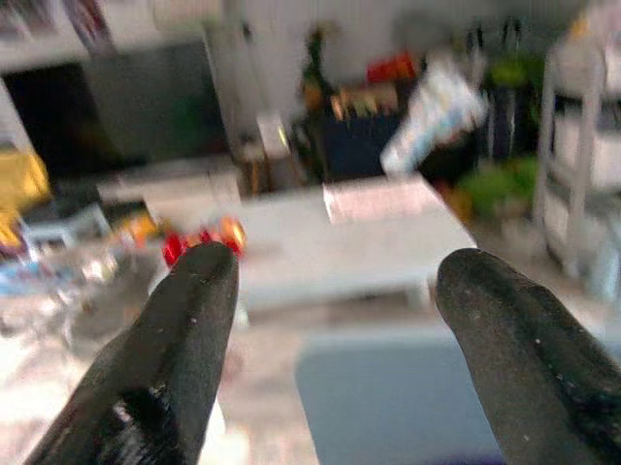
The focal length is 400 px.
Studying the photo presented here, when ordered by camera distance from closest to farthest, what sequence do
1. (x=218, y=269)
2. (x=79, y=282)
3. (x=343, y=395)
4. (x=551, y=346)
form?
(x=551, y=346) < (x=218, y=269) < (x=343, y=395) < (x=79, y=282)

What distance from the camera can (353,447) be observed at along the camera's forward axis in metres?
0.435

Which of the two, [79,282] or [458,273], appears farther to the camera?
[79,282]

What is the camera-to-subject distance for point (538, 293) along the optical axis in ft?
0.246

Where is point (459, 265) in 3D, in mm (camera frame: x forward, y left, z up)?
(92, -34, -8)

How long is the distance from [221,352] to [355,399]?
1.194ft

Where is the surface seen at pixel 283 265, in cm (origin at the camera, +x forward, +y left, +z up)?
(89.3, 6.6, -7.4)

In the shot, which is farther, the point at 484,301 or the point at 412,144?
the point at 412,144

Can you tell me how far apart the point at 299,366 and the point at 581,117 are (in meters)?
1.283

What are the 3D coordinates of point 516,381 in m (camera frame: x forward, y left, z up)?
(0.071, -0.037, -0.027)

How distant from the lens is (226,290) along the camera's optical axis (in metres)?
0.090

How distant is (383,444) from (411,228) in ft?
1.977

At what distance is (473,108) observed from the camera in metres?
1.313

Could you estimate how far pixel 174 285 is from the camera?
0.248 feet

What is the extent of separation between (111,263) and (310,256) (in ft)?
2.769

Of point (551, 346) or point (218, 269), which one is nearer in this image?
point (551, 346)

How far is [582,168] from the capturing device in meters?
1.240

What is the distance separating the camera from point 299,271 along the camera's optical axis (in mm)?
869

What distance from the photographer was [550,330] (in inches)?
2.63

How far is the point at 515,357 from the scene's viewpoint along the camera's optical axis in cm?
7.1

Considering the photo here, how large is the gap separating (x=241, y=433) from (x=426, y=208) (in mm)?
764

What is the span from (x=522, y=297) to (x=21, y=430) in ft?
4.851

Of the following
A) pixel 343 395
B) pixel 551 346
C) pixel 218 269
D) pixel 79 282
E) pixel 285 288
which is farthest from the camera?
pixel 79 282
